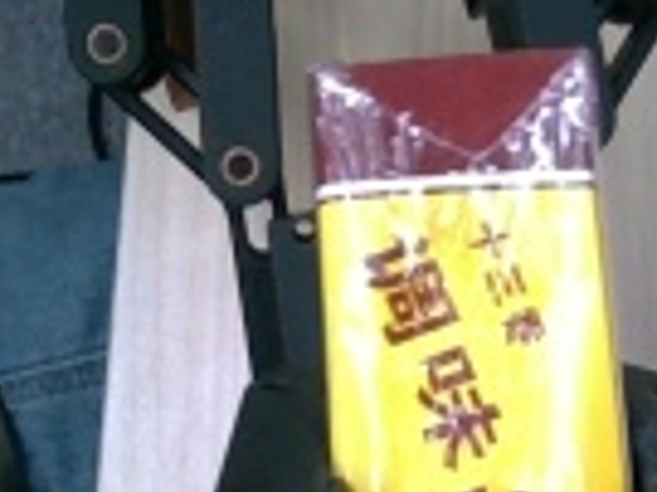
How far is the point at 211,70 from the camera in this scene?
0.14m

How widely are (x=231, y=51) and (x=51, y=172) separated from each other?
0.29 m

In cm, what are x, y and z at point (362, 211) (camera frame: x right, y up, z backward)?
(0.3, 0.3, -9.2)

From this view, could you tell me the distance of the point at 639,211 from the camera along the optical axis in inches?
10.35

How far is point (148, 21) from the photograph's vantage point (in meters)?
0.14

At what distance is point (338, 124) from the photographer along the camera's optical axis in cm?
9.4

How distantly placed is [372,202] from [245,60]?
5.6 centimetres

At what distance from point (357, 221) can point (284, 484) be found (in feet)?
0.08

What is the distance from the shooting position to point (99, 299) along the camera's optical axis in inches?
14.33

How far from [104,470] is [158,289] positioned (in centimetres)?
4.7

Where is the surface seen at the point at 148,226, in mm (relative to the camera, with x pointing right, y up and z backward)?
(-46, 4, -276)

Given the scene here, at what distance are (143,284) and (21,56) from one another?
0.90 m

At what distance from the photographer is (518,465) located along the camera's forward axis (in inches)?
3.29

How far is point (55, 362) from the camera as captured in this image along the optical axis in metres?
0.36

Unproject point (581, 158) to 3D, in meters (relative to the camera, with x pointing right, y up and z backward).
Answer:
(0.021, 0.007, -0.090)

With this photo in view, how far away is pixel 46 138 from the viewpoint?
1052mm

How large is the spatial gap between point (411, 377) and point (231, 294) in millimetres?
180

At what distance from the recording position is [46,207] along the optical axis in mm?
391
